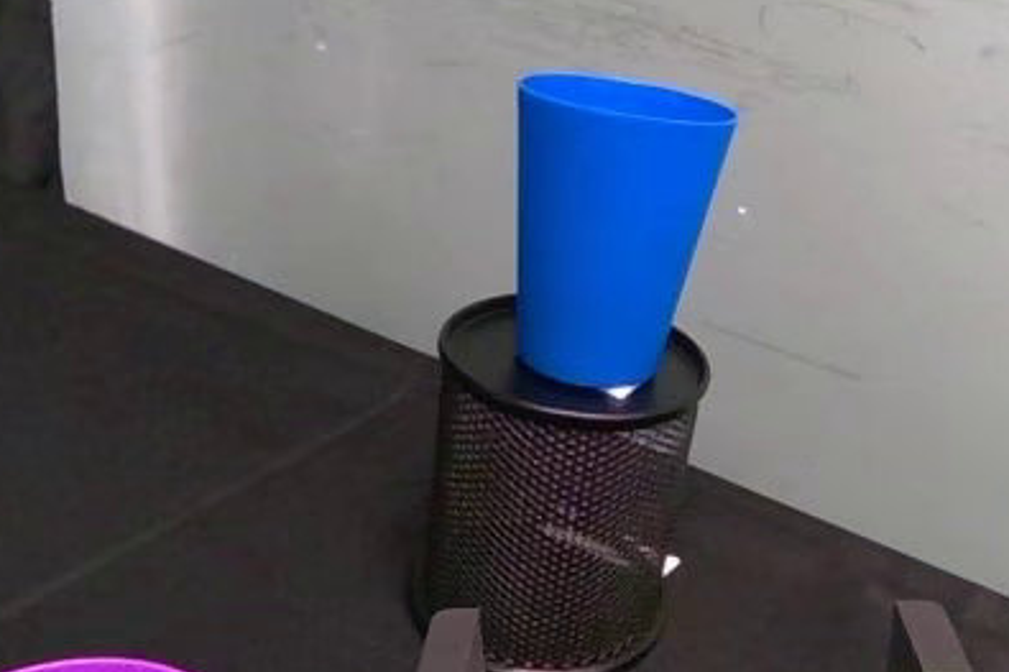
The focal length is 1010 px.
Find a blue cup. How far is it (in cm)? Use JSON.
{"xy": [619, 157], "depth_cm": 26.0}
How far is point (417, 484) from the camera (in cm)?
40.5
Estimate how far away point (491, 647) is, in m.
0.314
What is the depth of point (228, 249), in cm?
100.3
